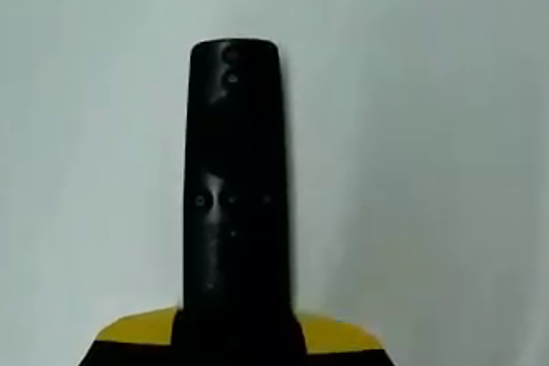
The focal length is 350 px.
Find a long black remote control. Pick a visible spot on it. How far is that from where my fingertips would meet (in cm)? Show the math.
Where the fingertips would meet: pixel (237, 273), depth ≈ 12.4 cm
Long black remote control: pixel (237, 325), depth ≈ 10.2 cm
Ahead = object depth - fingertip depth = 10.2 - 12.4 = -2.2 cm
Right of the fingertips ≈ 0.1 cm
Down from the fingertips ≈ 1.0 cm
Straight-line distance = √(ahead² + right² + down²) = √((-2.2)² + 0.1² + 1.0²) = 2.4 cm
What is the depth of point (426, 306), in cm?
12.2
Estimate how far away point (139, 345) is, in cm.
8.0
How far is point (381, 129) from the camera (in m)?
0.15
